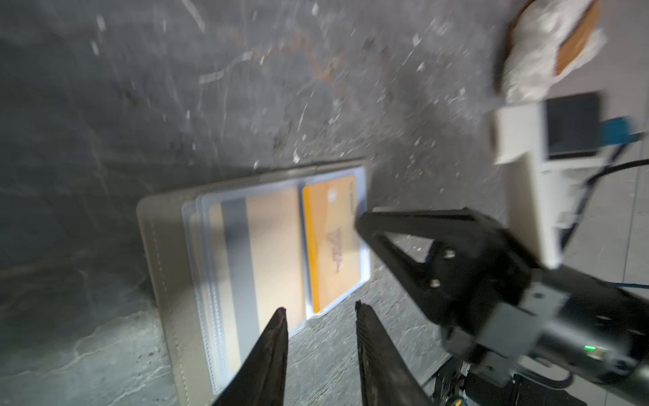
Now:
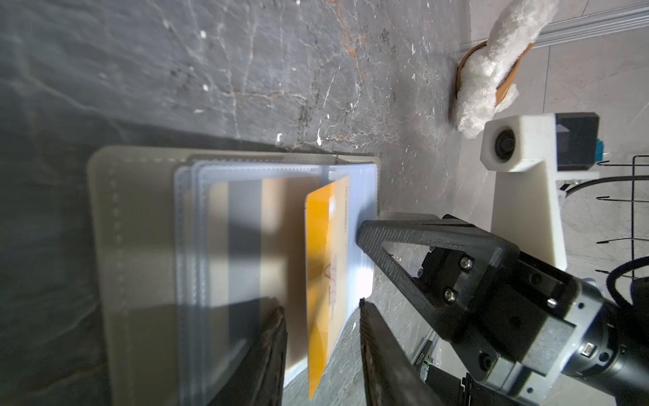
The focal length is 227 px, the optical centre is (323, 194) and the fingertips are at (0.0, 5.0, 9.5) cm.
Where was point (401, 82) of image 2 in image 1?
[400, 79]
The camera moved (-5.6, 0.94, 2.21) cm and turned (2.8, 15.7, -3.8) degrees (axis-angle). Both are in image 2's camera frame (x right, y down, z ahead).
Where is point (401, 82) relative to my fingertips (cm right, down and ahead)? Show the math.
Same point in image 1: (400, 79)
Lens distortion: small
With the camera's turn undone = (400, 79) rotated by (-2.8, -15.7, 3.8) degrees = (341, 101)
Parallax in x = 341 - 401 = -60 px
Pixels from centre = 341 - 323 = 18 px
Depth = (focal length × move right - pixels from centre × move ahead) / parallax = (227 × (-5.6) - 18 × 2.21) / (-60) = (-1271.2 - 39.78) / (-60) = -1310.98 / (-60) = 21.8 cm
Right of the camera ≈ 7.4 cm
Down from the camera ≈ -10.0 cm
From the fingertips = (right, down, depth) - fingertips = (7.4, -10.0, 21.8) - (0.0, 5.0, 9.5) = (7.4, -15.0, 12.3) cm
Between the fingers? no
